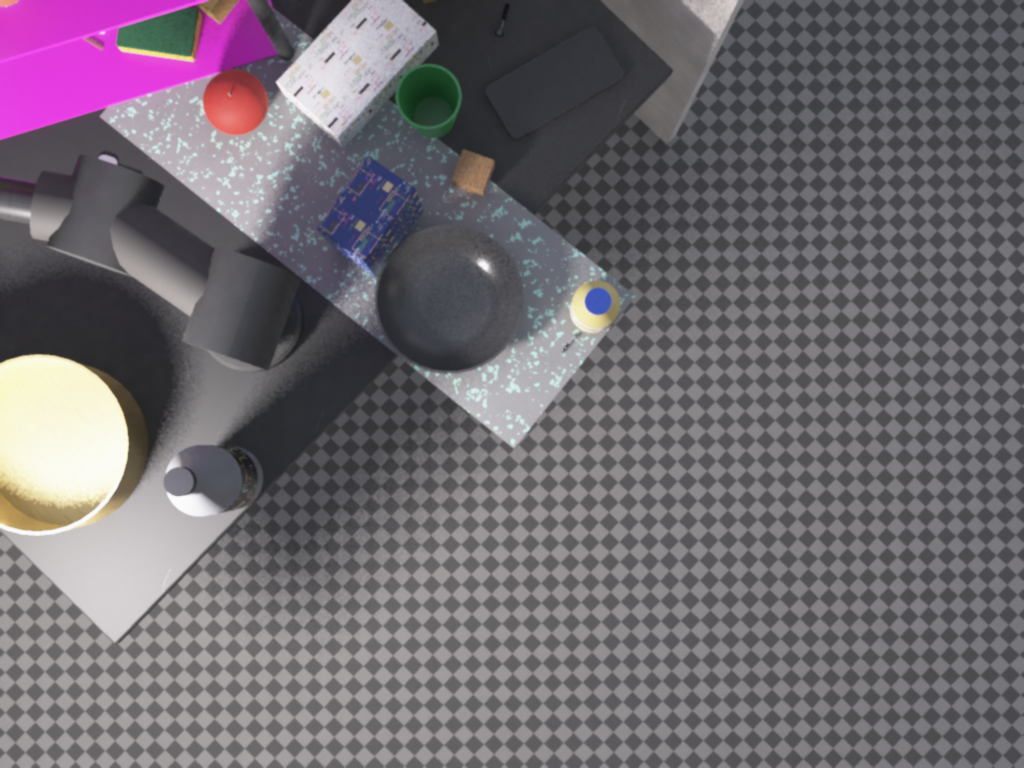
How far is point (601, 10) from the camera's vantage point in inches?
76.17

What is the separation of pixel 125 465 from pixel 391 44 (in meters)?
0.568

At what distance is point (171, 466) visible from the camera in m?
1.710

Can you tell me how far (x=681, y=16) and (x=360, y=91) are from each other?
43.4 cm

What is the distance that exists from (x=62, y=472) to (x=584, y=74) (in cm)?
77.7

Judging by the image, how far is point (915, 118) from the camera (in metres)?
2.638

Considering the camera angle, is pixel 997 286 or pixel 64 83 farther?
pixel 997 286

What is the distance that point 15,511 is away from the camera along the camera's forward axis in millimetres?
1889

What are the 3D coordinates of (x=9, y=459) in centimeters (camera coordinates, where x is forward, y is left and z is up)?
(190.6, 59.3, -8.9)

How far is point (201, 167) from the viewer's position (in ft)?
6.316

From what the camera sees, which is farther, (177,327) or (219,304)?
(177,327)

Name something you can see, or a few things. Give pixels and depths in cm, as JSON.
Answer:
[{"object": "bottle", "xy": [595, 306], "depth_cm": 180.4}, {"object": "box", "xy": [371, 216], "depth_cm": 175.8}]

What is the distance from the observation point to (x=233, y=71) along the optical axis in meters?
1.875

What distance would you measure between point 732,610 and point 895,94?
88.2 centimetres

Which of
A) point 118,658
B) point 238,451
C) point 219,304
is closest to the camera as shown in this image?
point 219,304

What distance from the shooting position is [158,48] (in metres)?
1.897

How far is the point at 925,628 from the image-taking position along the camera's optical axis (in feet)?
8.530

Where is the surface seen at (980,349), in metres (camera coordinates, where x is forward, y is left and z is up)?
(2.621, -0.760, 0.056)
